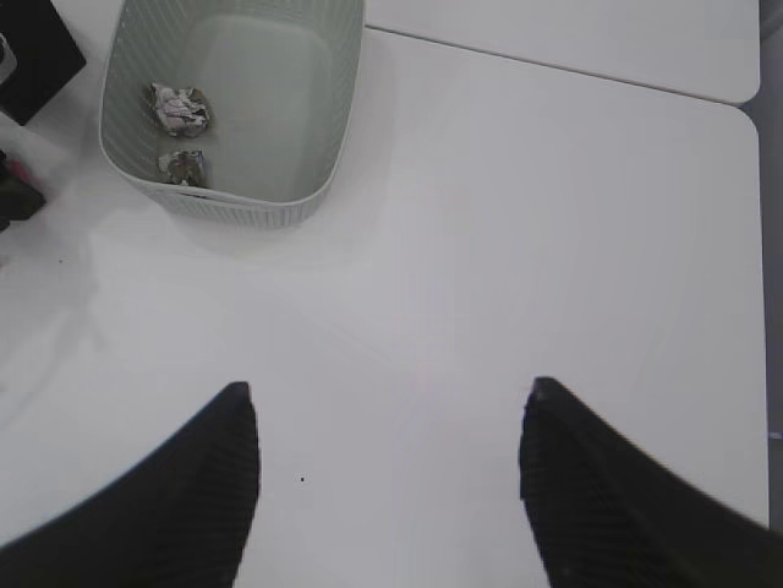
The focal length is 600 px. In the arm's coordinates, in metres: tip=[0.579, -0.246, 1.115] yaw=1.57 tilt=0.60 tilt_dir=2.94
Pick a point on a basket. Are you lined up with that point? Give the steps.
Basket: pixel (273, 64)
Where the gripper would land if it went straight down: (319, 377)
Offset right in the picture ≈ -0.038 m
Offset up in the picture ≈ 0.256 m
Picture right, in the arm's axes = (cos(yaw), sin(yaw)) = (cos(1.57), sin(1.57)) = (0.001, 1.000)
Picture up, in the arm's axes = (-sin(yaw), cos(yaw)) = (-1.000, 0.001)
Move = offset right · picture right + offset up · picture up = -0.038 · (0.001, 1.000) + 0.256 · (-1.000, 0.001) = (-0.256, -0.038) m
Target = tip + move = (0.579, -0.246) + (-0.256, -0.038) = (0.323, -0.284) m
Distance to move = √((-0.256)² + (-0.038)²) = 0.259 m
Lined up (within 0.02 m)? 0.259 ≥ 0.02, so no
